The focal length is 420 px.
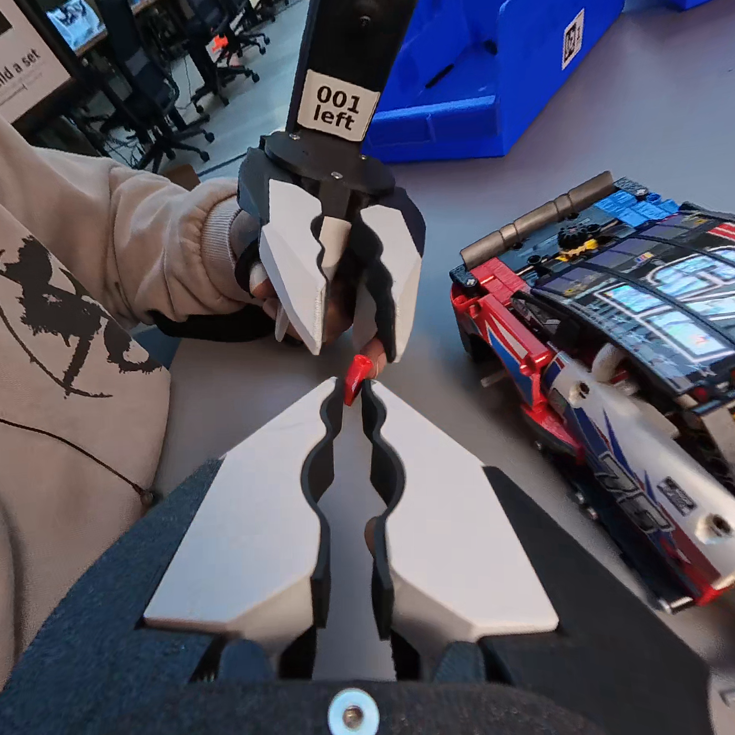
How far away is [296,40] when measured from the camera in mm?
4506

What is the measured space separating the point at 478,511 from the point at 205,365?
1.075 feet

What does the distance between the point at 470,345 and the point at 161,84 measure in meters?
3.77

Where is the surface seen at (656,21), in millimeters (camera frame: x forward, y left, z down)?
(462, -276, -325)

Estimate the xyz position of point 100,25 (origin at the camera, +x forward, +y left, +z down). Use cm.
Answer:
(289.5, 167.2, -208.7)

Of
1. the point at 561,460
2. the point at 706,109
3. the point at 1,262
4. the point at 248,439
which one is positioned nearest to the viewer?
the point at 248,439

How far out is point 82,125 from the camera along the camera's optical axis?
138.61 inches

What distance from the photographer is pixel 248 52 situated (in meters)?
5.04

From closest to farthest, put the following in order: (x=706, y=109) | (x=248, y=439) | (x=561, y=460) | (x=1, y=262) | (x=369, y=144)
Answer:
(x=248, y=439)
(x=561, y=460)
(x=1, y=262)
(x=706, y=109)
(x=369, y=144)

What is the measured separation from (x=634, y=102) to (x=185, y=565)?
0.47 metres

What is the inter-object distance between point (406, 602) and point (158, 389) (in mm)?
318

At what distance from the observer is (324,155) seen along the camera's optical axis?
24.6 centimetres

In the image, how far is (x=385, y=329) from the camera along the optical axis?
0.17 metres

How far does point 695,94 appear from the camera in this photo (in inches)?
14.15

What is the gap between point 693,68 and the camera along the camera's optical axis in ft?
1.26

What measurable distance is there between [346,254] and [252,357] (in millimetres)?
141

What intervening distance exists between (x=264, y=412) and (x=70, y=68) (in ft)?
2.21

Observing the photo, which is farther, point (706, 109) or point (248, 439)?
point (706, 109)

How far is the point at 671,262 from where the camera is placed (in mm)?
170

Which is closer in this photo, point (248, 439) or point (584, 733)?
point (584, 733)

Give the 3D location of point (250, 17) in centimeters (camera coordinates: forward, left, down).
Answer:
(521.8, 131.5, -380.4)

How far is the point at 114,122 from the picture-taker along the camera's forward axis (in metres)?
3.41

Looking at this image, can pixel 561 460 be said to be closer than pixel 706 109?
Yes
